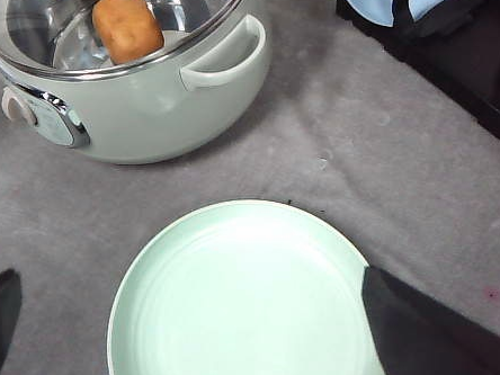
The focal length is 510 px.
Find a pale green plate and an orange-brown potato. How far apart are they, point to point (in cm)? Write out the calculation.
Pale green plate: at (239, 332), depth ~ 37.5 cm
Orange-brown potato: at (126, 25), depth ~ 44.6 cm
Offset in the image plane ~ 26.2 cm
Depth offset = 44.6 - 37.5 = 7.1 cm
Straight-line distance = sqrt(offset in the image plane**2 + depth offset**2) = sqrt(26.2**2 + 7.1**2) = 27.1 cm
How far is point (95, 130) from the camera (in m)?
0.409
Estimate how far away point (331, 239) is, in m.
0.383
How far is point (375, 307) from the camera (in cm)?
11.7
